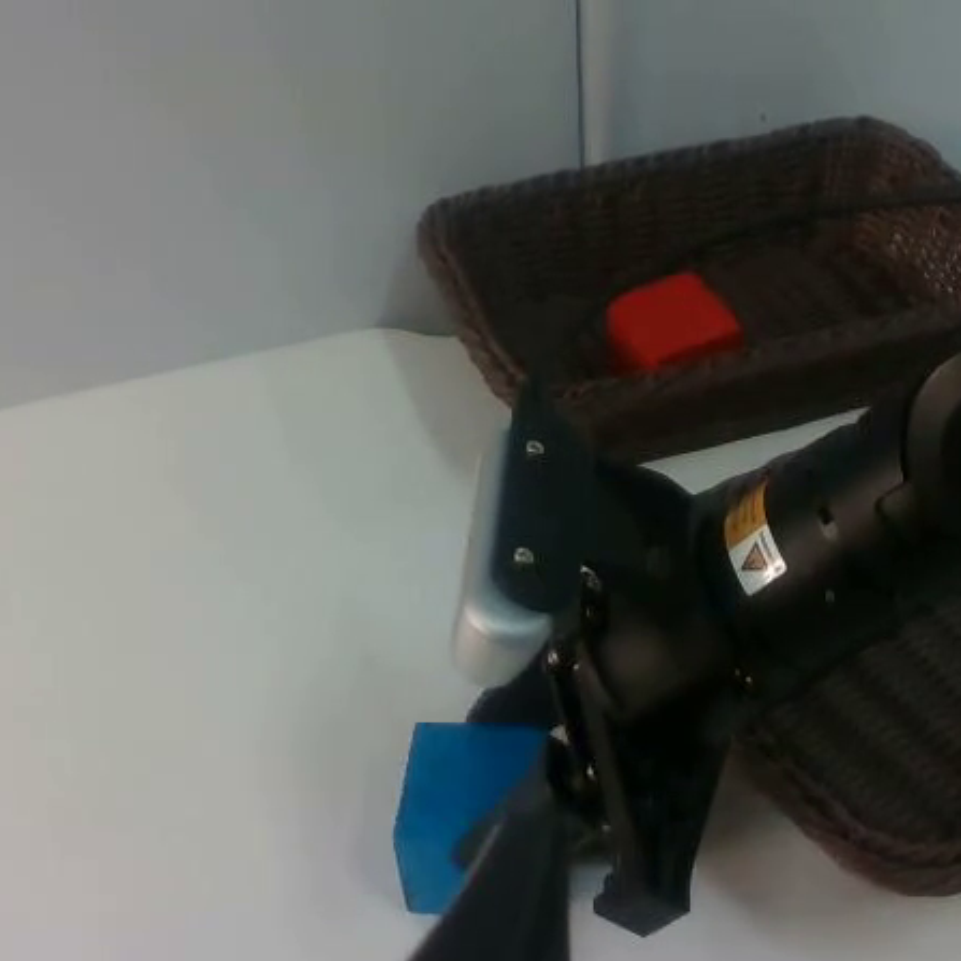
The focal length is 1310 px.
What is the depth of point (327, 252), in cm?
69.7
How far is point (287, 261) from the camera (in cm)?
69.2
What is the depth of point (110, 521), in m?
0.625
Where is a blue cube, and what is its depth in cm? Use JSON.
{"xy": [459, 818], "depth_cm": 44.1}
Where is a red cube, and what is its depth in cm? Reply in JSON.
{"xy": [667, 321], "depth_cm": 63.2}
